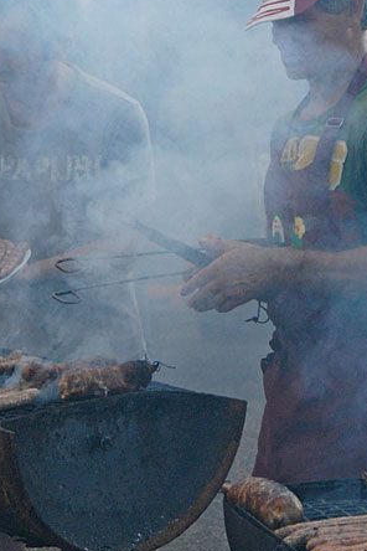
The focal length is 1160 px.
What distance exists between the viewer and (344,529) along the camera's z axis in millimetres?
2441

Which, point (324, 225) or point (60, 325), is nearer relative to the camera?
point (324, 225)

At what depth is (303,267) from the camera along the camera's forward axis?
3081 millimetres

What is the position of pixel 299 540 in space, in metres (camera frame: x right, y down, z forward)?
(0.24, 0.55, 2.41)

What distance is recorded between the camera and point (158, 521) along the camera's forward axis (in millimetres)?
3134

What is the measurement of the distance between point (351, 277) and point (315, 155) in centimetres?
37

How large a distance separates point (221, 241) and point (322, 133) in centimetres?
41

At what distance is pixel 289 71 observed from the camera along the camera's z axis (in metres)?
3.23

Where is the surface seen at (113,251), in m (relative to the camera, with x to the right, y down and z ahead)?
(-0.24, -0.08, 4.01)

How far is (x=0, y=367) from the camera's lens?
3431 mm

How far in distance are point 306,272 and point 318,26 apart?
0.68 m

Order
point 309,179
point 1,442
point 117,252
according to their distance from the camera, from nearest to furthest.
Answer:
point 1,442, point 309,179, point 117,252

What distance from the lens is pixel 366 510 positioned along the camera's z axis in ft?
8.80

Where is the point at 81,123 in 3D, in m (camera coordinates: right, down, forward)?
(-0.36, -0.54, 4.09)

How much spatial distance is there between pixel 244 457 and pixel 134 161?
2909 millimetres

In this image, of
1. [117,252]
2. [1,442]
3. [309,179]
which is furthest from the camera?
[117,252]

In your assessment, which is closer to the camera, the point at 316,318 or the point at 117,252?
the point at 316,318

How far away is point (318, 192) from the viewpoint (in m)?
3.18

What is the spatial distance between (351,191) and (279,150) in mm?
342

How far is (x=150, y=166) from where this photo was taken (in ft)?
13.9

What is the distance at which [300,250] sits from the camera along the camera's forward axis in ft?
10.2

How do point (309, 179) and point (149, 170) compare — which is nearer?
point (309, 179)

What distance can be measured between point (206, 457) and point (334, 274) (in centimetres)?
63
